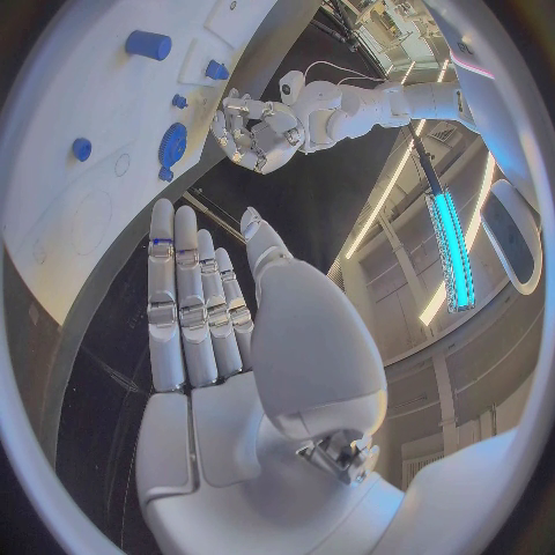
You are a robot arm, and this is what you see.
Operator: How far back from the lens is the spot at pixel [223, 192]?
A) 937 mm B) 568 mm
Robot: A)
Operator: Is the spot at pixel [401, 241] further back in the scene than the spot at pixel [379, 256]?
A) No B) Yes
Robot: A)
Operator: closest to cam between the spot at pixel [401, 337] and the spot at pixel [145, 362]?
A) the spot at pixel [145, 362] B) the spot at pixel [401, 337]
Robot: A)
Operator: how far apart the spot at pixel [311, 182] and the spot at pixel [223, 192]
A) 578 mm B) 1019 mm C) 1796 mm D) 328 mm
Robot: A)
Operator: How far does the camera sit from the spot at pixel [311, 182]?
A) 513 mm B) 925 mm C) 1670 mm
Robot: B)
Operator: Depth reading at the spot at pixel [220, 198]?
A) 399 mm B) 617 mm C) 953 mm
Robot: C)
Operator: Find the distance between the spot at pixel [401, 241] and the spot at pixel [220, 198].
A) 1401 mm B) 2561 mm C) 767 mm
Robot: B)
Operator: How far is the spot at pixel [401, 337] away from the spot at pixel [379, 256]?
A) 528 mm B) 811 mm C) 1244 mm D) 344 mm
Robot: C)
